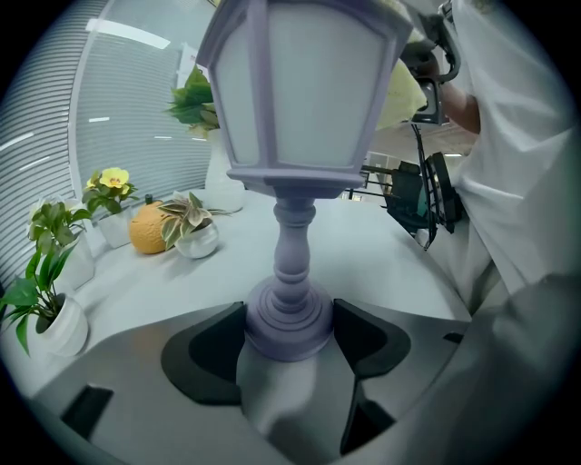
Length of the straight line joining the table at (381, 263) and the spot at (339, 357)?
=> The spot at (339, 357) lies at a distance from the table at (381, 263) of about 142 millimeters.
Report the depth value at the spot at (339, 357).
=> The spot at (339, 357) is at a depth of 75 millimeters.
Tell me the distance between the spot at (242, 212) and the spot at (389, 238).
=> The distance from the spot at (242, 212) to the spot at (389, 238) is 340 millimeters.
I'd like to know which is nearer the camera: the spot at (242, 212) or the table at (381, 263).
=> Of the table at (381, 263) and the spot at (242, 212), the one nearer the lens is the table at (381, 263).
